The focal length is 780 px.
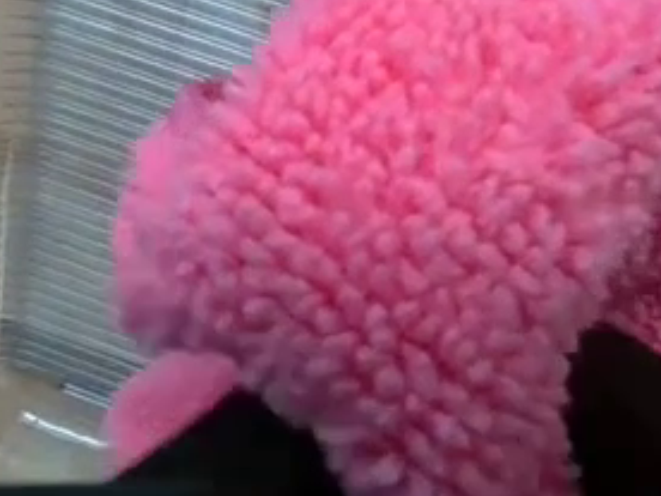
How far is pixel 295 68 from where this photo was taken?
7.9cm

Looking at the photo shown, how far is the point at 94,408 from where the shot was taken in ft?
0.60

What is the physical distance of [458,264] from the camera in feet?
0.23

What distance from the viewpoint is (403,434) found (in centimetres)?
7.2

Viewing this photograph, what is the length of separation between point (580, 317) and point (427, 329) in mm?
16

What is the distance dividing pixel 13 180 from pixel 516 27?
0.12 metres

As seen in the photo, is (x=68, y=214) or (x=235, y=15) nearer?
(x=235, y=15)

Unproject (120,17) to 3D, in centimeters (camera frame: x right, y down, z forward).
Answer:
(-3.6, -4.0, 13.5)

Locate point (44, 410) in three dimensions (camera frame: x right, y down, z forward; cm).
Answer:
(-6.6, 3.7, 18.7)

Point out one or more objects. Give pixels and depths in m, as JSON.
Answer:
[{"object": "pink towel", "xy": [453, 355], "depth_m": 0.072}]

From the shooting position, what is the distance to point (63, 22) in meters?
0.14

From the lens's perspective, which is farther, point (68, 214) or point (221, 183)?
point (68, 214)

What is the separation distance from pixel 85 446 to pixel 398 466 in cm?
13.6

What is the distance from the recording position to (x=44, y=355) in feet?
0.58

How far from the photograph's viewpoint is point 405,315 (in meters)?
0.07

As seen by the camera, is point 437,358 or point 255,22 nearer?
point 437,358

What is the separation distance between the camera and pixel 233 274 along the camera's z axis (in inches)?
2.85

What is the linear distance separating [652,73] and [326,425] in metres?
0.05
